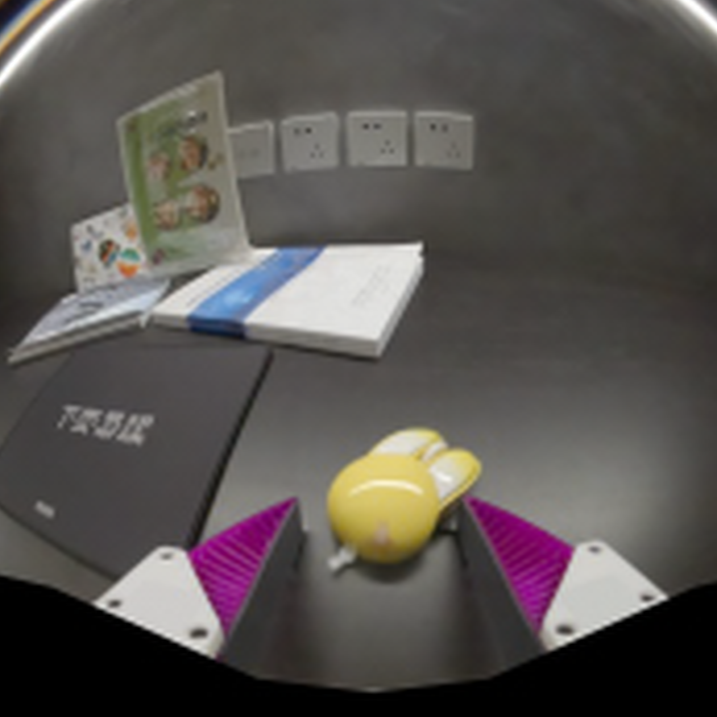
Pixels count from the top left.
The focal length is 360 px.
- Tell me the distance from the viewpoint to pixel (221,192). (in mm)
- Roughly 465 mm.
- Tell me the distance from the viewpoint to the grey table at (574,379). (in mm)
- Roughly 287 mm.
- Tell me the distance from the viewpoint to the yellow mouse at (391,507). (in mm)
- Roughly 160 mm.
- Tell me the distance from the viewpoint to the upright picture card at (180,159). (in mm)
- Roughly 437 mm.
- Tell me the distance from the viewpoint to pixel (379,275). (in mm)
- Roughly 423 mm.
- Tell me the distance from the viewpoint to pixel (246,565). (in mm)
- Roughly 104 mm.
- What depth does the camera see pixel (545,288) at in mm?
- 455 mm, roughly.
- What's the depth of pixel (632,234) in this frame in mm?
- Pixel (632,234) sits about 483 mm away.
